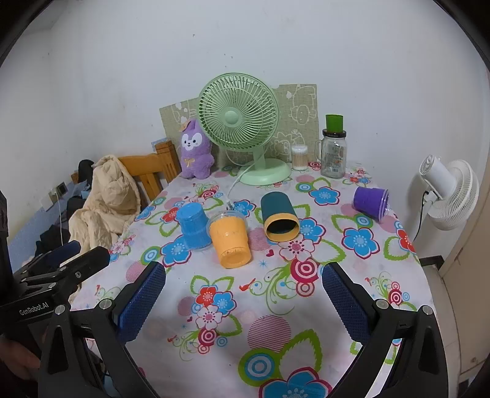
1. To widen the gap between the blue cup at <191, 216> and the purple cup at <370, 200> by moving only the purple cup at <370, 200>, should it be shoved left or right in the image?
Right.
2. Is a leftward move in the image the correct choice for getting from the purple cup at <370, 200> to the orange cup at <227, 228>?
Yes.
